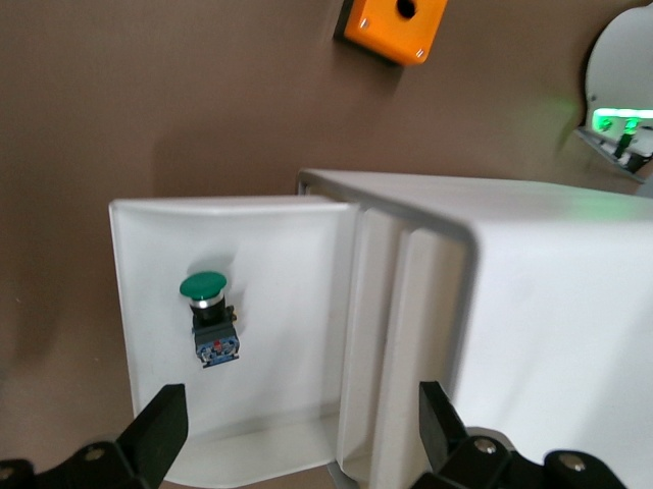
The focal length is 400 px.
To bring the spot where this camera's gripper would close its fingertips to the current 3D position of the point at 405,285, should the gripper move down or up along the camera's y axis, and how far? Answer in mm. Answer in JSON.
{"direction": "up", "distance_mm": 36}

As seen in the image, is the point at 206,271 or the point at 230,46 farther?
the point at 230,46

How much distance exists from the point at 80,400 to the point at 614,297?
1.662 feet

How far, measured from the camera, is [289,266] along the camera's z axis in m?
0.367

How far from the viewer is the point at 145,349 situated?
1.124 ft

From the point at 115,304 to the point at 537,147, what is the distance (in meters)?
0.568

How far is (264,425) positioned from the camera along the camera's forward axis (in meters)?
0.429

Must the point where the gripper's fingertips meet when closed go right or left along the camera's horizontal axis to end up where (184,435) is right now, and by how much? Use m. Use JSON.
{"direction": "left", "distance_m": 0.044}

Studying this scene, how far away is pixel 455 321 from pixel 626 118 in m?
0.486

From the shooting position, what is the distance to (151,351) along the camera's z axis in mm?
346

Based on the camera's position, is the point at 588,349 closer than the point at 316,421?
Yes

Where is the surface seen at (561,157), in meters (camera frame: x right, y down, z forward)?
(0.339, -0.130, 0.571)

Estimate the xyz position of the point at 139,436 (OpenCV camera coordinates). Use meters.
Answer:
(-0.055, 0.056, 0.114)

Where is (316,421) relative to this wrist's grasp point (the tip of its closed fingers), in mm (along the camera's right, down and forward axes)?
(-3, 140, 285)

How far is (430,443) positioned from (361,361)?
0.203 m

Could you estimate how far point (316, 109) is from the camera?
0.421m

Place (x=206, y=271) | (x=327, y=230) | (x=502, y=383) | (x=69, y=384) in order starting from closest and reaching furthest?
(x=502, y=383) → (x=206, y=271) → (x=327, y=230) → (x=69, y=384)

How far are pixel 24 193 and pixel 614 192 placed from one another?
79.1 centimetres

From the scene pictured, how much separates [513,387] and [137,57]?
393 millimetres

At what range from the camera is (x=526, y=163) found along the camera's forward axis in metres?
0.551

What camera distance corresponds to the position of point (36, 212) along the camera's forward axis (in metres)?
0.359

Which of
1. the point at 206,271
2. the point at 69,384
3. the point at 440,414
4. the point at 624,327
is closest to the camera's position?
the point at 440,414

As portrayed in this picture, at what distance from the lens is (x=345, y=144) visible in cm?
44.5

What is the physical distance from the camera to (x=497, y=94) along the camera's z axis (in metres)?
0.497

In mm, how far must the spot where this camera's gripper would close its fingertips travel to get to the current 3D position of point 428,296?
101

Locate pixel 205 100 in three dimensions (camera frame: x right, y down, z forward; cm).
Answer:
(-11.9, -14.1, 38.0)

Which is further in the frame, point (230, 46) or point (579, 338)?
point (230, 46)
